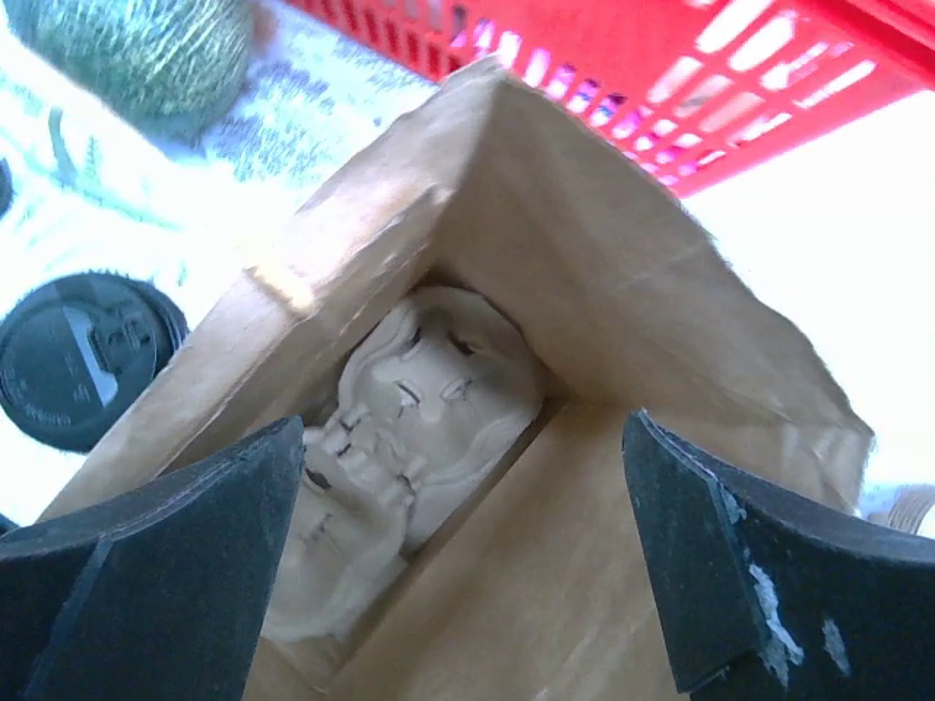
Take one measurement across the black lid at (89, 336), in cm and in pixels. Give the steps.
Real size ≈ 8.4 cm
Endpoints: (14, 421), (139, 282)
Size in the image = √((139 - 14)² + (421 - 282)²) = 187 px
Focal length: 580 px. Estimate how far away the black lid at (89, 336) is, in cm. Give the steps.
Distance from the camera = focal length × real size / size in the image = 580 × 8.4 / 187 = 26.1 cm
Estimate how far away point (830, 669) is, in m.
0.067
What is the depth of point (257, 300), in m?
0.114
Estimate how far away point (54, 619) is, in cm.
6.1
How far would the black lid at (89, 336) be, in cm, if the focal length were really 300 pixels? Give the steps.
Distance from the camera = focal length × real size / size in the image = 300 × 8.4 / 187 = 13.5 cm
